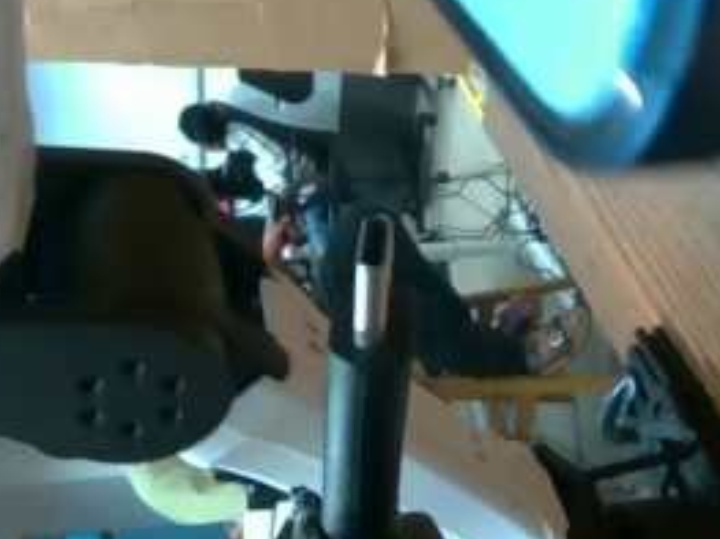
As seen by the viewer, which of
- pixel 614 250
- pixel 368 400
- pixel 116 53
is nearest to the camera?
pixel 368 400

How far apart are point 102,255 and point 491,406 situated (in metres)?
2.218

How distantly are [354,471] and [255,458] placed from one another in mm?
214

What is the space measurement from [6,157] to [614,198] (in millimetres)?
501

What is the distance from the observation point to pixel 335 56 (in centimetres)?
86.7

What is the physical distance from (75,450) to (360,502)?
205 mm

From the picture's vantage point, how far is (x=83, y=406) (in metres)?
0.260

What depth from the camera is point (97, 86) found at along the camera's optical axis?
359.0 centimetres

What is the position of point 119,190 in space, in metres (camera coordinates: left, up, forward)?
(0.078, 0.026, 0.292)

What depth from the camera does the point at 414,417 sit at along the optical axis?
0.345 metres

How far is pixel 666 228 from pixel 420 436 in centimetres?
30.9

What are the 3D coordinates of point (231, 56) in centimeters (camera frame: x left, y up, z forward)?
(12.3, 20.7, 85.5)

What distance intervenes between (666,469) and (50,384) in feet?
1.278

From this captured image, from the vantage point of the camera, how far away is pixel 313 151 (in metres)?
3.567

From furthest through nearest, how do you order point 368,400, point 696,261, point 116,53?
point 116,53 > point 696,261 > point 368,400

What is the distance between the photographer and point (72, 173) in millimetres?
292

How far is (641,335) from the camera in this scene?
1.928 feet

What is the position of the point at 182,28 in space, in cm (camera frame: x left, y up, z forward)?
(16.7, 22.8, 83.6)

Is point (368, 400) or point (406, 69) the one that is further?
point (406, 69)

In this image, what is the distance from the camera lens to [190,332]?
0.257 meters

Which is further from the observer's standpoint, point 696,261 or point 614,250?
point 614,250

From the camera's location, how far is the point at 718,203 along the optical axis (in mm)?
520

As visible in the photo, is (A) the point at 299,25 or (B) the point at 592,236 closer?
(B) the point at 592,236
